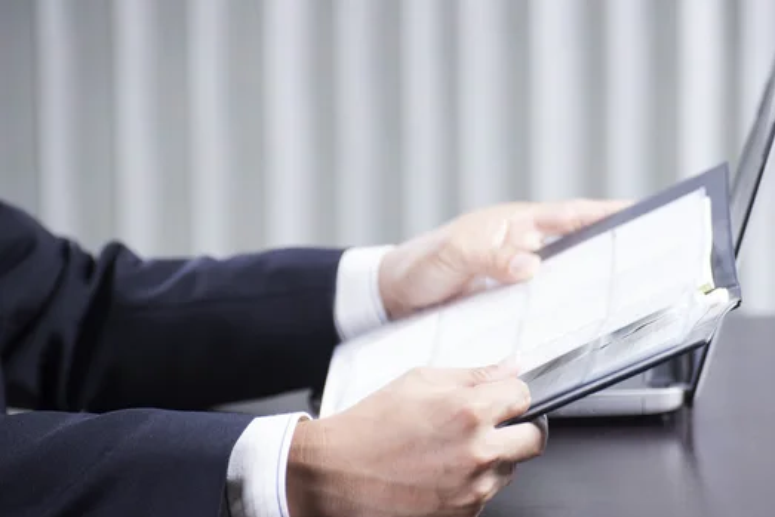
At what distance from the camera does the open folder appear?
[1] 0.8 m
[2] 1.2 m
[2]
